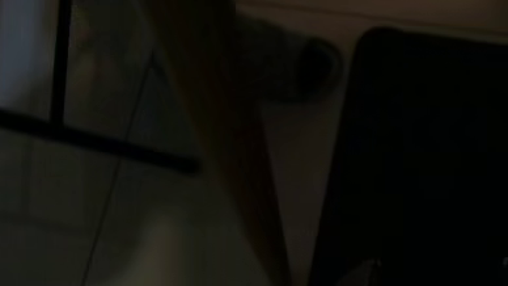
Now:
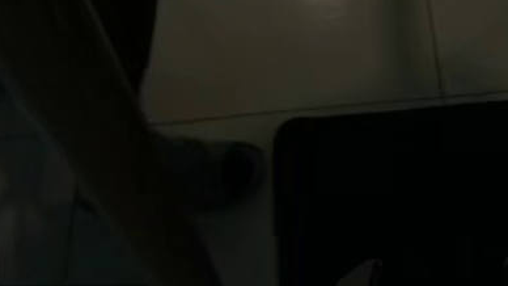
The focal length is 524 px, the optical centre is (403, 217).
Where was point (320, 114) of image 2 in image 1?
[409, 28]
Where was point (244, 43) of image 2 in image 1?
out of view
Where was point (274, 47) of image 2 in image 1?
out of view
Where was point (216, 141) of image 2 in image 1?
[298, 32]
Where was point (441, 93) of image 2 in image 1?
out of view
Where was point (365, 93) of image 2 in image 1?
[462, 17]
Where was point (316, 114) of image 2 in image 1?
[405, 27]
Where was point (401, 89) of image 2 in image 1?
[500, 21]
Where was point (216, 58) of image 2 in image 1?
out of view
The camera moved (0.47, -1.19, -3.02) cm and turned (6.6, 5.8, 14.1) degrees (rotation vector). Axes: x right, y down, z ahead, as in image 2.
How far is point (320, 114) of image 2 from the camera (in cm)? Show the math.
Same point in image 1: (409, 28)
Lens distortion: small
Corrected for the turn = (409, 28) rotated by (-6.6, -5.8, -14.1) degrees = (319, 102)
Shift in y = 102 - 114 = -12 px
Pixels from centre = 102 - 217 = -115 px
Depth = (focal length * move down - pixels from centre * move ahead) / shift = (524 * (-1.19) - (-115) * (-3.02)) / (-12) = (-623.56 - 347.3) / (-12) = -970.86 / (-12) = 80.9 cm
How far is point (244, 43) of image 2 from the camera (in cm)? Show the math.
Same point in image 1: out of view, so can't triangulate
Depth ≈ 84.1 cm
